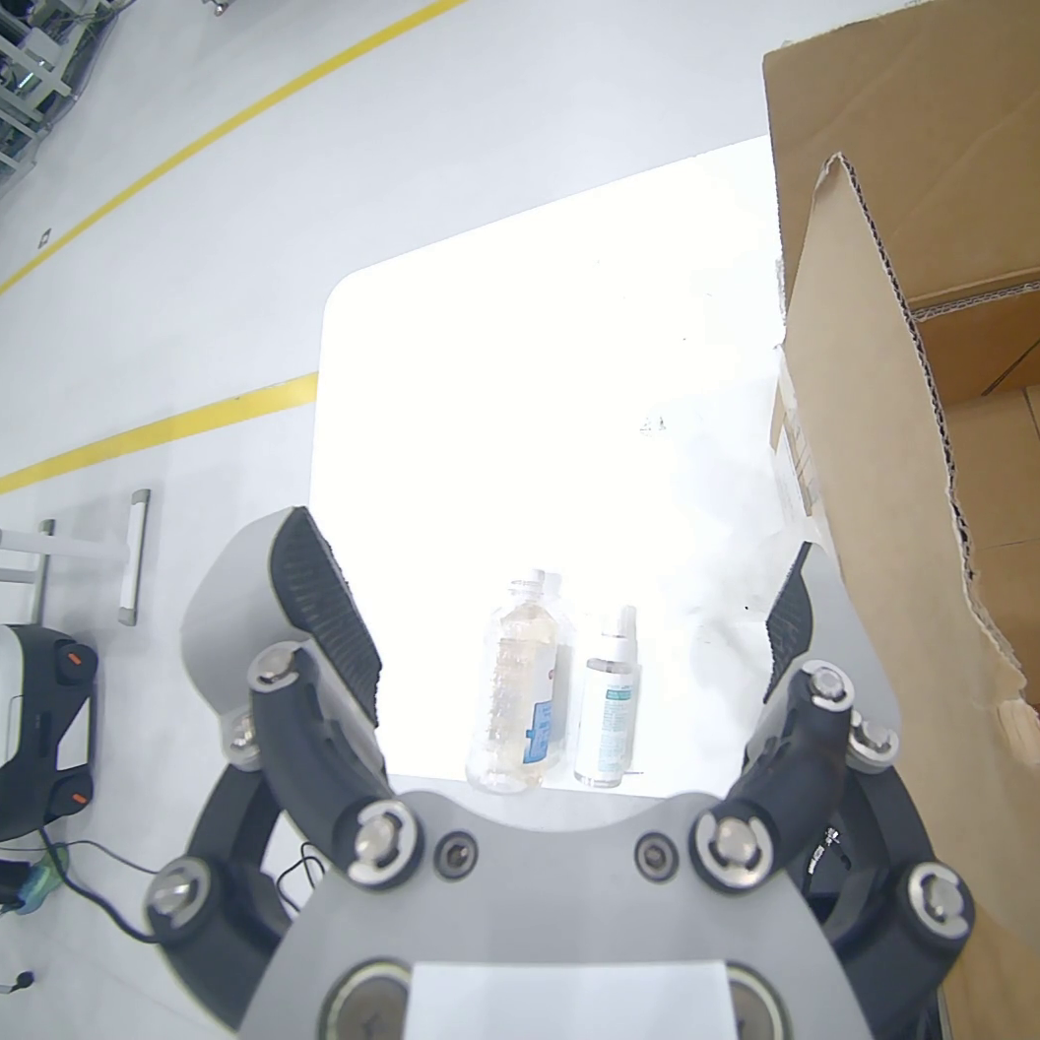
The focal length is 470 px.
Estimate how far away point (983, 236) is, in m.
0.20
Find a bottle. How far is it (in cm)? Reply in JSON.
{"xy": [509, 748], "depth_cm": 37.1}
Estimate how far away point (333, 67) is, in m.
1.54
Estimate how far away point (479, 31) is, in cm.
133.0
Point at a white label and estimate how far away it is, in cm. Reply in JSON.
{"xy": [610, 694], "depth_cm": 36.8}
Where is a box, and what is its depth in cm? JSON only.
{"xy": [991, 417], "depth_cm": 33.4}
